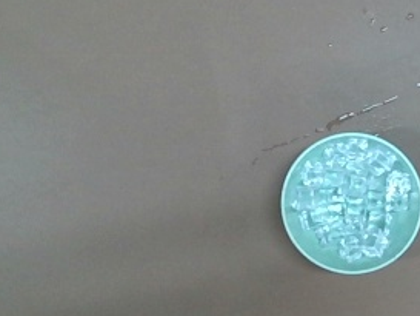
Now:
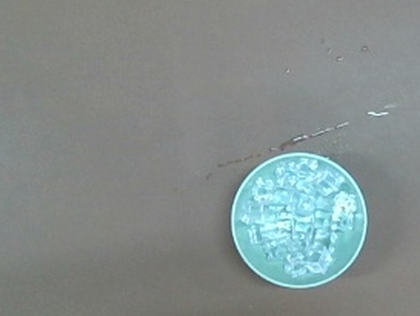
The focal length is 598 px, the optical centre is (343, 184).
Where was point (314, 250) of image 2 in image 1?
[369, 233]
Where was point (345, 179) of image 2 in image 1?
[397, 157]
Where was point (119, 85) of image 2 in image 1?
[156, 73]
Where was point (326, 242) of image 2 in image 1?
[381, 224]
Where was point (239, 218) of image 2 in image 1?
[289, 204]
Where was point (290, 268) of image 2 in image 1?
[344, 254]
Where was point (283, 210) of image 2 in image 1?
[334, 193]
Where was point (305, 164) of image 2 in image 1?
[354, 144]
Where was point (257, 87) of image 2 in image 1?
[299, 65]
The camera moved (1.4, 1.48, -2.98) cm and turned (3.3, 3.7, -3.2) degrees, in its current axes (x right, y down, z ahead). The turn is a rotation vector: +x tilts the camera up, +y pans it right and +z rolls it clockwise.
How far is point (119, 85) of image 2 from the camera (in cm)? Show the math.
In image 1: (156, 73)
Lens distortion: small
Corrected for the turn = (156, 73) rotated by (-3.3, -3.7, 3.2) degrees = (120, 95)
Parallax in y = 95 - 85 = 10 px
Pixels from centre = 95 - 184 = -89 px
Depth = (focal length * move down - pixels from centre * move ahead) / parallax = (598 * 1.48 - (-89) * (-2.98)) / 10 = (885.04 - 265.22) / 10 = 619.82 / 10 = 62.0 cm
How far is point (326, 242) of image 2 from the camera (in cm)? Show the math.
In image 1: (381, 224)
Lens distortion: small
Corrected for the turn = (381, 224) rotated by (-3.3, -3.7, 3.2) degrees = (339, 260)
Parallax in y = 260 - 242 = 18 px
Pixels from centre = 260 - 184 = 76 px
Depth = (focal length * move down - pixels from centre * move ahead) / parallax = (598 * 1.48 - 76 * (-2.98)) / 18 = (885.04 - (-226.48)) / 18 = 1111.52 / 18 = 61.8 cm
